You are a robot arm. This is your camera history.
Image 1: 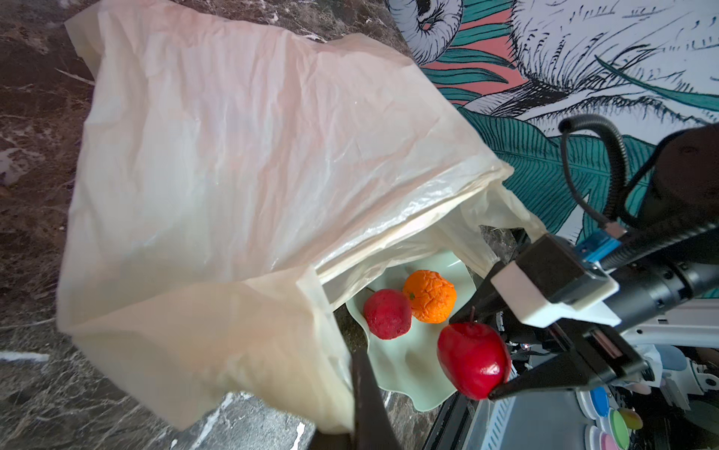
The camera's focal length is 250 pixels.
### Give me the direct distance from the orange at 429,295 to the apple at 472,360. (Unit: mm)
143 millimetres

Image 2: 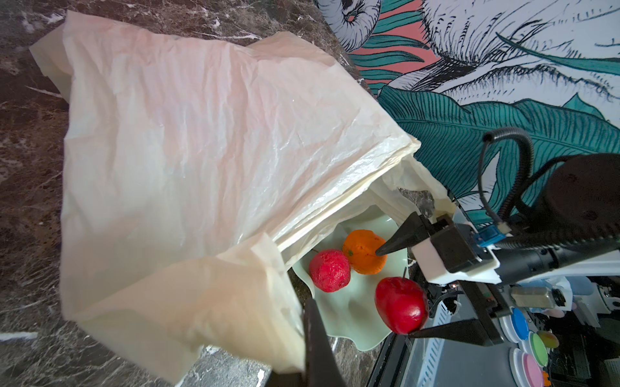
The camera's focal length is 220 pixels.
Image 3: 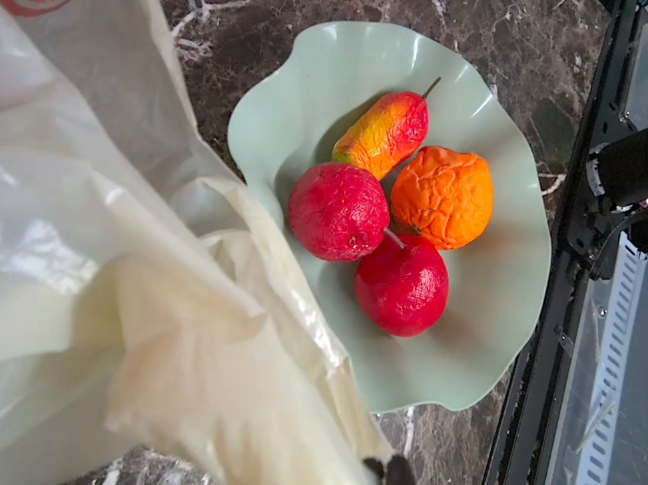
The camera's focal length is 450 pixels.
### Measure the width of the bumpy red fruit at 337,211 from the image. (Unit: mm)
57 millimetres

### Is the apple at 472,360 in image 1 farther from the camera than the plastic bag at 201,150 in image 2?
Yes

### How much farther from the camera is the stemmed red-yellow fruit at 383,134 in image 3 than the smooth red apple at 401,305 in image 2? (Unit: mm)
62 millimetres

